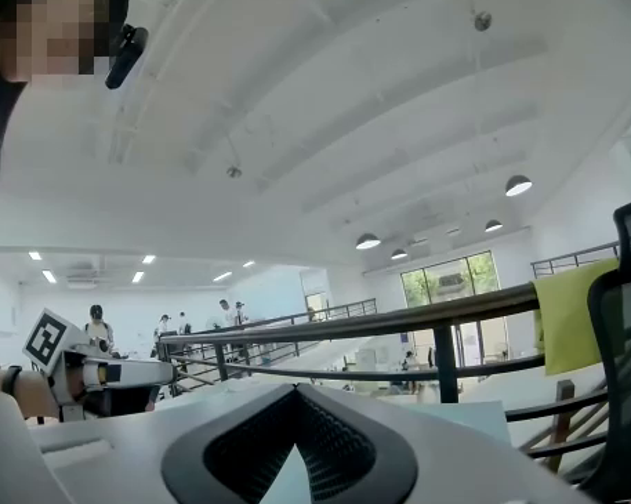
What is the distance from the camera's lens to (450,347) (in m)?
0.575

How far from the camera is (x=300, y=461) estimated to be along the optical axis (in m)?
0.322

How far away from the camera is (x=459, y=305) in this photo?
572 millimetres

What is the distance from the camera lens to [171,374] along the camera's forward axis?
0.721ft

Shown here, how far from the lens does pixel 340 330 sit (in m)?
0.786
